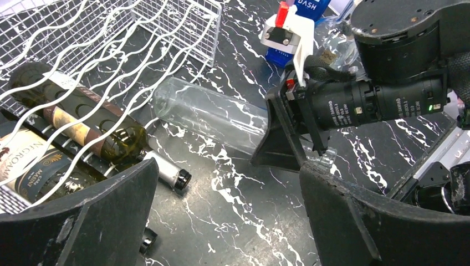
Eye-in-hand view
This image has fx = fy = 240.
Does the dark bottle at (123, 149) sit on the left-hand side of the gripper in this picture?
Options: Yes | No

Yes

The dark bottle at (123, 149) is how far from the camera?
Options: 33.3 cm | 52.1 cm

33.3 cm

